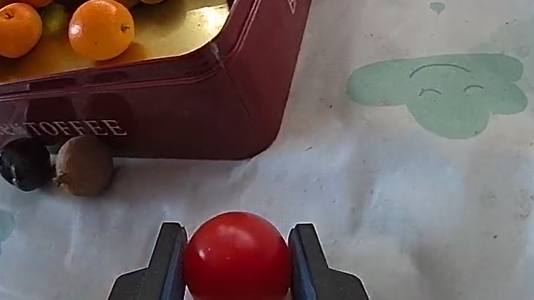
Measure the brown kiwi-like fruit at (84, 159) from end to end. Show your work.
Actual span: about 2.5 cm
Edges: (84, 135), (84, 196)
Span in pixels = 196 - 135 = 61 px
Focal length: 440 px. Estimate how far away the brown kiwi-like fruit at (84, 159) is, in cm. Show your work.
Depth = focal length * actual span / span in pixels = 440 * 2.5 / 61 = 18.0 cm
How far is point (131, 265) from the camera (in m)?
0.151
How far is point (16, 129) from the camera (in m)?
0.202
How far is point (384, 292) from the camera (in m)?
0.114
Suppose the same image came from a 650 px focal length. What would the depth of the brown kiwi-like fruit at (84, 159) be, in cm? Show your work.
Depth = focal length * actual span / span in pixels = 650 * 2.5 / 61 = 26.6 cm
